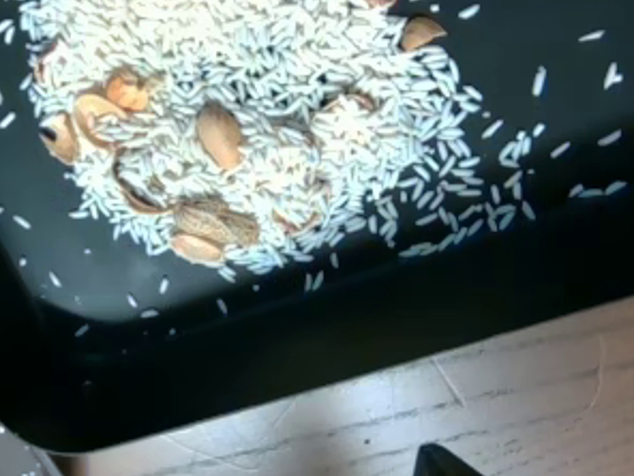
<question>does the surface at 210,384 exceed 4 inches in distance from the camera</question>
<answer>Yes</answer>
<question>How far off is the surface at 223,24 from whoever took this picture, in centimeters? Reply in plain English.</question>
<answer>From the viewpoint of this photo, the surface at 223,24 is 19.9 centimeters away.</answer>
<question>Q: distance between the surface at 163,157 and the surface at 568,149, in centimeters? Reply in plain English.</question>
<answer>The estimated distance from the surface at 568,149 to the surface at 163,157 is 12.2 centimeters.</answer>
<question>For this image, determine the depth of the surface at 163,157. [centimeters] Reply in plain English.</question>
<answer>The z-distance from the camera to the surface at 163,157 is 21.1 centimeters.</answer>
